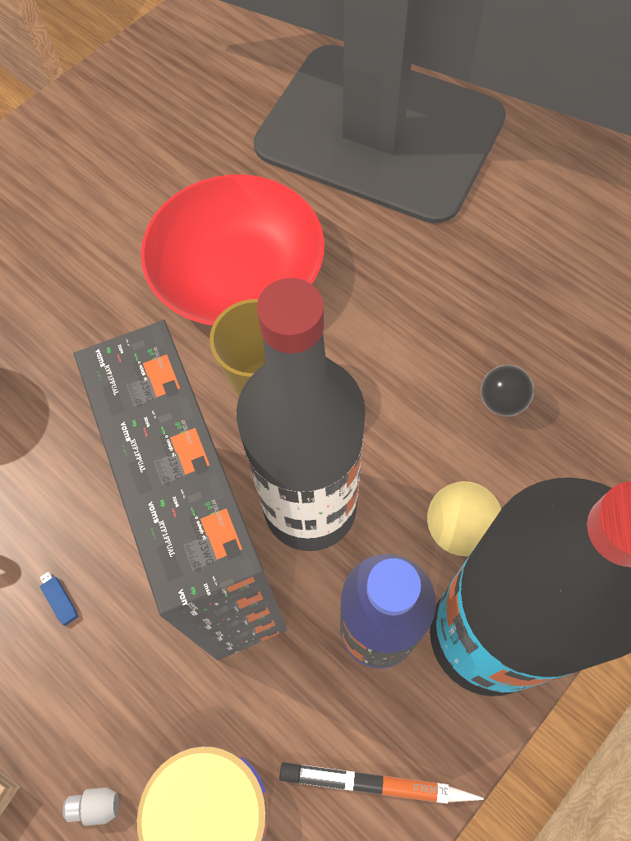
Given the plug at pixel [57, 599] and the bottle at pixel [541, 590], return the one closer to the camera. bottle
ok so the ball at pixel [461, 516] and pixel [376, 420], which one is further away from the camera in this shot pixel [376, 420]
What's the distance from my viewpoint to pixel [18, 389]? (Unit: centimeters) Digits only. 66.6
Need depth of pixel [304, 539] from the camera. (Unit: centimeters) Digits only. 57.1
